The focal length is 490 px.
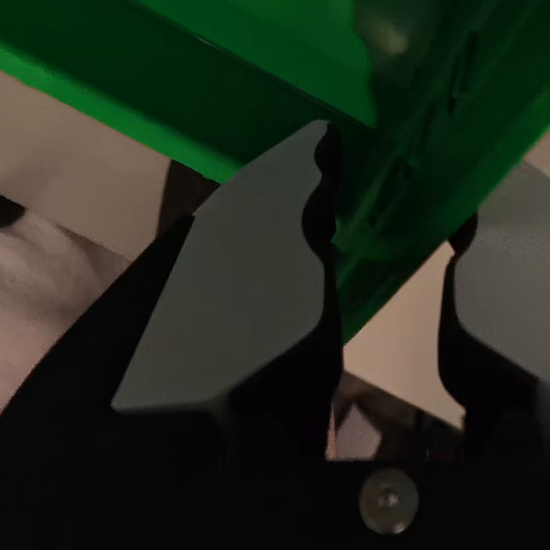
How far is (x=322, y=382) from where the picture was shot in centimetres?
8.1

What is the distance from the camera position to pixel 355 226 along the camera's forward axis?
15.4 cm

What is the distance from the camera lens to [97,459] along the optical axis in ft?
0.232

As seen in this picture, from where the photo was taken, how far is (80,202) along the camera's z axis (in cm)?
36.7

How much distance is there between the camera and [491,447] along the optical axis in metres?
0.060

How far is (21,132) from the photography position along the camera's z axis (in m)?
0.329

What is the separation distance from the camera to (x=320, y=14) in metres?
0.164
